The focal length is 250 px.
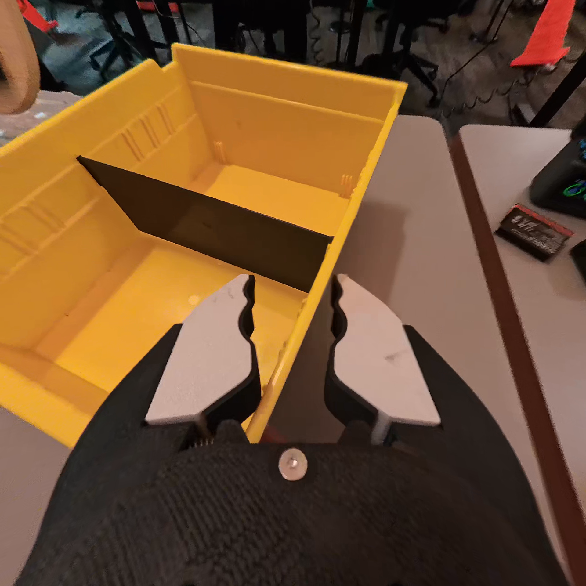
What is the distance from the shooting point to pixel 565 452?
164 mm

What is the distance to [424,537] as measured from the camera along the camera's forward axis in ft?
0.134

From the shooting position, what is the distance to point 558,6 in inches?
69.37

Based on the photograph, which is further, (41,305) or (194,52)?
(194,52)

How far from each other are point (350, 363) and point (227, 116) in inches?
10.95

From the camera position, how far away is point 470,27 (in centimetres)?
240.7

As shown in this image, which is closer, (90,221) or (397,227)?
(90,221)

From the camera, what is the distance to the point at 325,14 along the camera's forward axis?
2.505 metres

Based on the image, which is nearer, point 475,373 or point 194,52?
point 475,373

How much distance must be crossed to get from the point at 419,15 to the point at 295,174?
1.823 m

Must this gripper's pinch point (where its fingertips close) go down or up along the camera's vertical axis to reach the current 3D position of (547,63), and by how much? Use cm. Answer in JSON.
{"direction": "up", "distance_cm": 177.6}

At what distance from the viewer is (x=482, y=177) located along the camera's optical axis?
297mm

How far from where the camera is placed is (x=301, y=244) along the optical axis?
162 mm

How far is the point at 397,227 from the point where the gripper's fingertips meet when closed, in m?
0.166

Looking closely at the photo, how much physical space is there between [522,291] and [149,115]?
0.370 m

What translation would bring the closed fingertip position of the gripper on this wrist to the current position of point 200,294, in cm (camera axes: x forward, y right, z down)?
(6.7, -8.0, 0.9)

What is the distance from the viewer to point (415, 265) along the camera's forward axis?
232 mm

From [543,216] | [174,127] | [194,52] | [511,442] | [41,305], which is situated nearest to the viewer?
[511,442]

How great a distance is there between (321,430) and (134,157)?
270 millimetres

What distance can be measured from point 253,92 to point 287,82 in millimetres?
36

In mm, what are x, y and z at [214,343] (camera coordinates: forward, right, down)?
(84, -27, 17)

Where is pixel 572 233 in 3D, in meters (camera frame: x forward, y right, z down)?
(0.238, 0.271, -0.057)

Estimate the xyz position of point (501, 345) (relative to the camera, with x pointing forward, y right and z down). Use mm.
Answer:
(196, 166, 41)

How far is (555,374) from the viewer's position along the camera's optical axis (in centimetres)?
18.8

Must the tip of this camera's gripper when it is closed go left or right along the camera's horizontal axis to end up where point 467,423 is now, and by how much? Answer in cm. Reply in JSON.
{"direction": "right", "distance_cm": 4.3}

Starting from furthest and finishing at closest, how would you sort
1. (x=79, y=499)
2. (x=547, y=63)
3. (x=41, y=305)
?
(x=547, y=63), (x=41, y=305), (x=79, y=499)

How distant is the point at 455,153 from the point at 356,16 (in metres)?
1.435
